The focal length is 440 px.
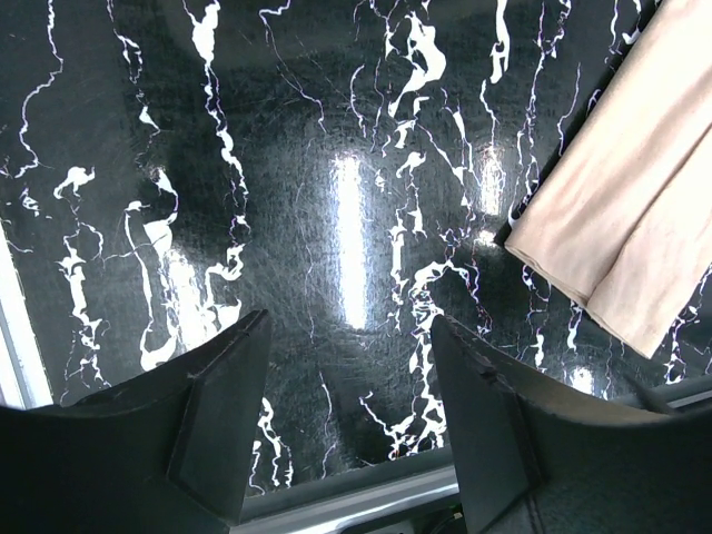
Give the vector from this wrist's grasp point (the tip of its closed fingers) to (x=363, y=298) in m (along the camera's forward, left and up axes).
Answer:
(0.143, -0.006, 0.001)

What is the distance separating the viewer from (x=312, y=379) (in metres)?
0.297

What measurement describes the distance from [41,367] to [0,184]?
101mm

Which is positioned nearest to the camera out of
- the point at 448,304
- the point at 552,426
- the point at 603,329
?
the point at 552,426

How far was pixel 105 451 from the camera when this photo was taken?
2.07 inches

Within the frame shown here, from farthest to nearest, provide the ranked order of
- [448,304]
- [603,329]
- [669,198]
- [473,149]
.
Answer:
[603,329]
[669,198]
[448,304]
[473,149]

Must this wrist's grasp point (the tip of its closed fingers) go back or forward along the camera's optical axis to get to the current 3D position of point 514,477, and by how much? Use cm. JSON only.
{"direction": "back", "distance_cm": 7.2}

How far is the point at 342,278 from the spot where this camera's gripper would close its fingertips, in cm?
13.5

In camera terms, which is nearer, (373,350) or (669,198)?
(373,350)

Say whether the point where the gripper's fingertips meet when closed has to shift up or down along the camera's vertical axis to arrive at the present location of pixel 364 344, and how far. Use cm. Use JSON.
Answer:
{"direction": "down", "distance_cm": 3.2}

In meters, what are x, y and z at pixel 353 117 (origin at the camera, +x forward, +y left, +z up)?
(0.257, 0.003, 0.091)

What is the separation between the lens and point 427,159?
0.279m

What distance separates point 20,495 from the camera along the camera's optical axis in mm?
44

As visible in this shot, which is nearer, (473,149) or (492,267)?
(473,149)

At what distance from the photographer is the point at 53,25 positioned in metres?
0.201

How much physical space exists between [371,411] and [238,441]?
22.1cm

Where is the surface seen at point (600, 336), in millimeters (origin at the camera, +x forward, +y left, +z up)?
(375, -211, -57)

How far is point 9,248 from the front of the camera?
22.0 centimetres

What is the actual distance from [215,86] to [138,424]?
21.2 cm

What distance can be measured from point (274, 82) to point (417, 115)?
3.50 inches

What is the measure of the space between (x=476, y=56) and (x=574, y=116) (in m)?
0.090

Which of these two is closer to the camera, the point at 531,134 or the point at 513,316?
the point at 531,134

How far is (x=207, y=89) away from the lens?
22.9 cm

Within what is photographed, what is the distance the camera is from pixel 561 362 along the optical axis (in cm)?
36.8

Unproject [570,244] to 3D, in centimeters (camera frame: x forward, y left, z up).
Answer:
(32.8, -16.2, 2.0)

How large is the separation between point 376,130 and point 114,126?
5.65 inches

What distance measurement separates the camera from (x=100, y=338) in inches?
9.70
